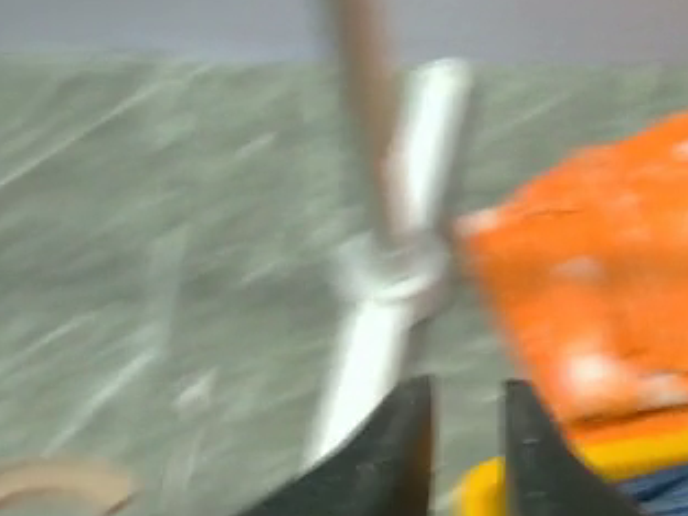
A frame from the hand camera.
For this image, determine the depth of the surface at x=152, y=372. 498 millimetres
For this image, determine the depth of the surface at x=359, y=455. 106 millimetres
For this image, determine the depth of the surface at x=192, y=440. 466 millimetres
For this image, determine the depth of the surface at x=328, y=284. 523 millimetres
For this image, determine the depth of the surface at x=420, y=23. 636 millimetres
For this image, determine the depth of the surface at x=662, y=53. 619 millimetres
